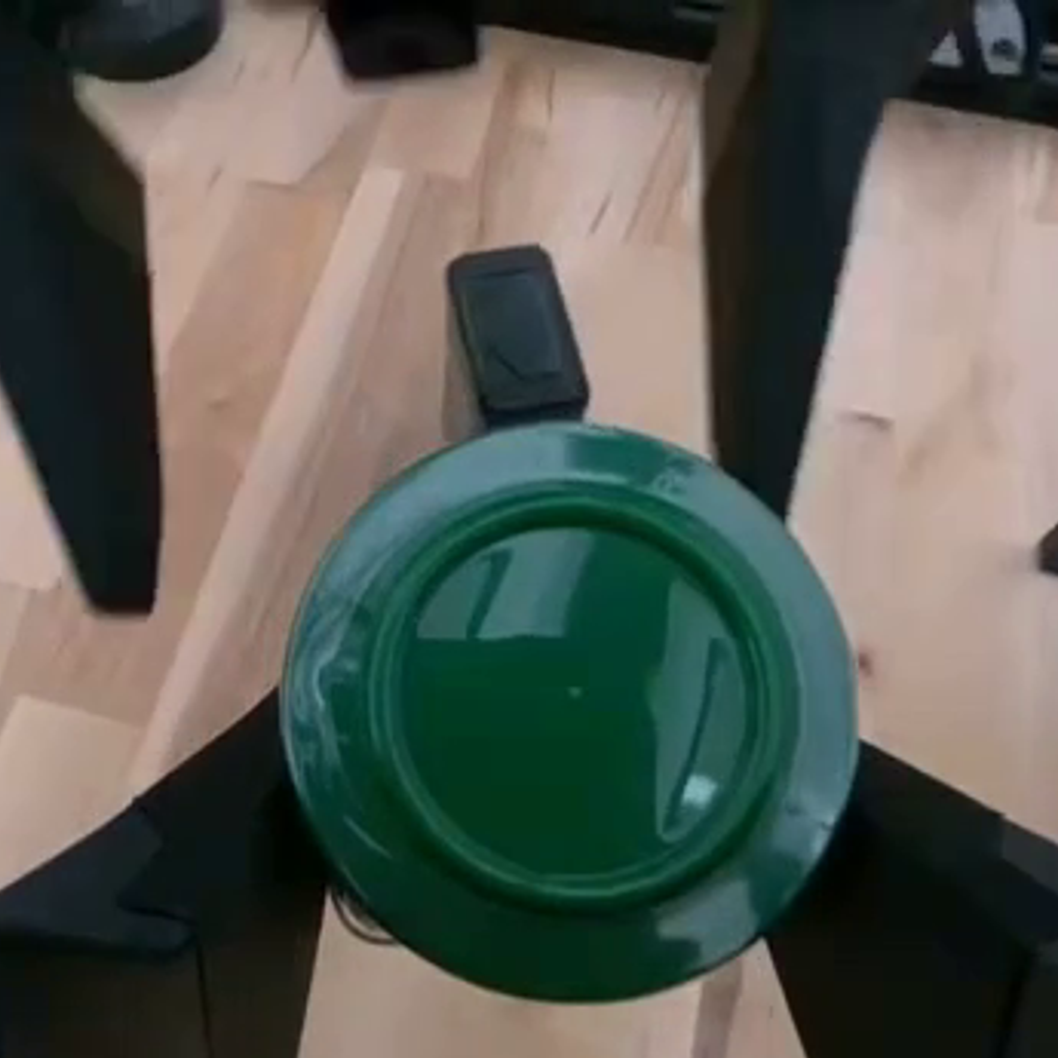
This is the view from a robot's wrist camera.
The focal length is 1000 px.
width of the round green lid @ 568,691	4.4 cm
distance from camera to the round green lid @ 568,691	7.6 cm
